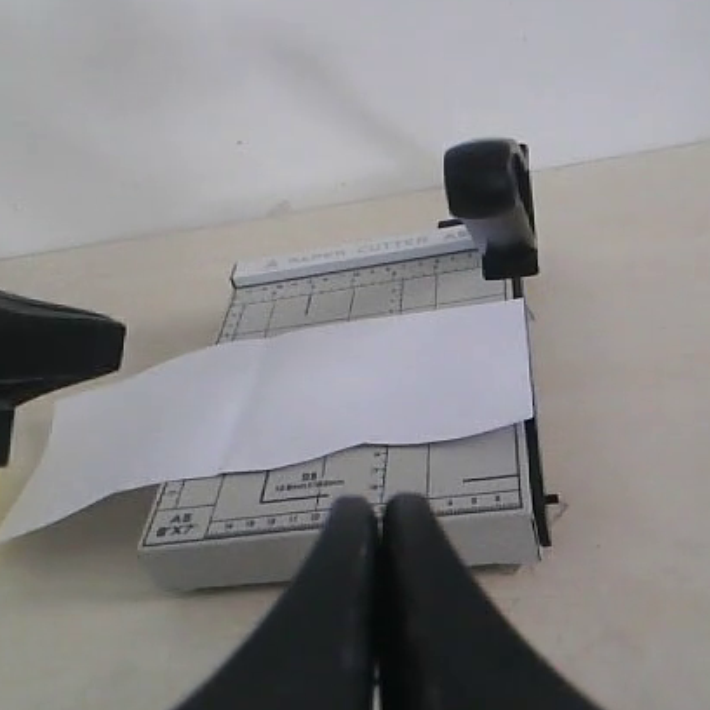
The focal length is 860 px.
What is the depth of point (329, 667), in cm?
7.6
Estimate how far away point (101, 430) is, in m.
0.477
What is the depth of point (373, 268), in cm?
52.7
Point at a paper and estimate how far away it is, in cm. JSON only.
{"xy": [428, 376], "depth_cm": 43.0}
